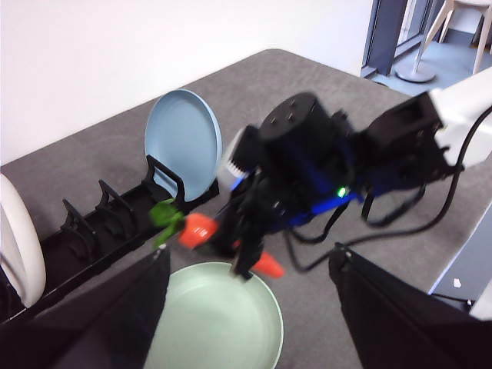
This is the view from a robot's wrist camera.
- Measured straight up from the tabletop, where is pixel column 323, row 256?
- 0 in.
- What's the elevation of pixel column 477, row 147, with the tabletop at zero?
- 11 in.
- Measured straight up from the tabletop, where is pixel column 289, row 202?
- 9 in.
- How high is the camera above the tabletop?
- 19 in.
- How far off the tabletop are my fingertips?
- 14 in.
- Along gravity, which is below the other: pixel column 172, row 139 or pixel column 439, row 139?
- Pixel column 172, row 139.
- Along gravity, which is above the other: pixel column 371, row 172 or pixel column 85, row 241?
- Pixel column 371, row 172.
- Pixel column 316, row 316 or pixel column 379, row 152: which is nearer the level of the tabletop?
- Pixel column 316, row 316.
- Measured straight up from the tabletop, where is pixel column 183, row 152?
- 3 in.
